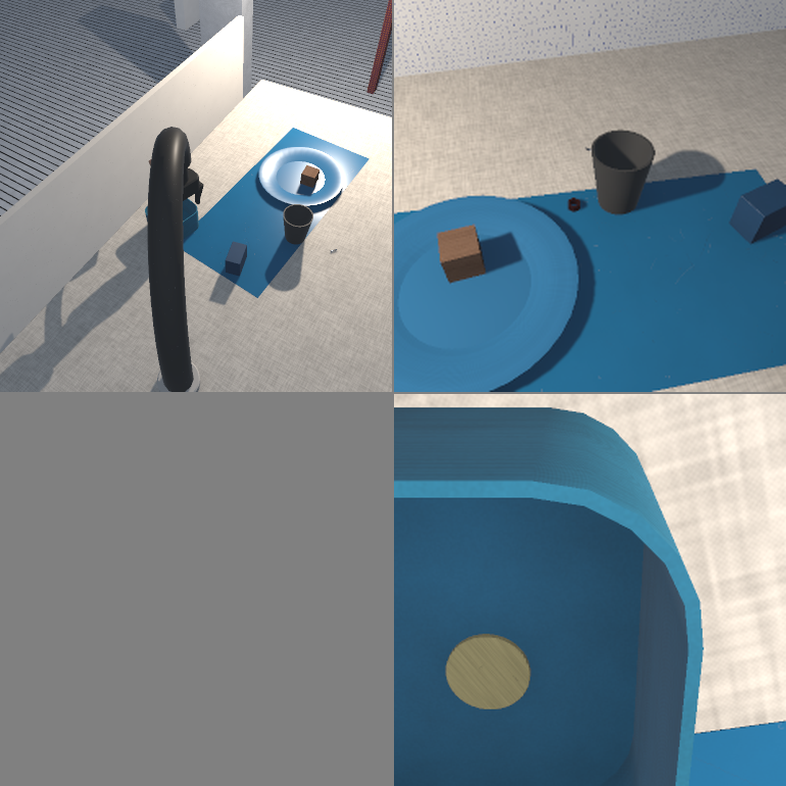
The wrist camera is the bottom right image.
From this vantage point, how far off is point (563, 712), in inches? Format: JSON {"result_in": 6.8}
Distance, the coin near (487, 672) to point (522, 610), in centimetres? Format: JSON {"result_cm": 2.0}
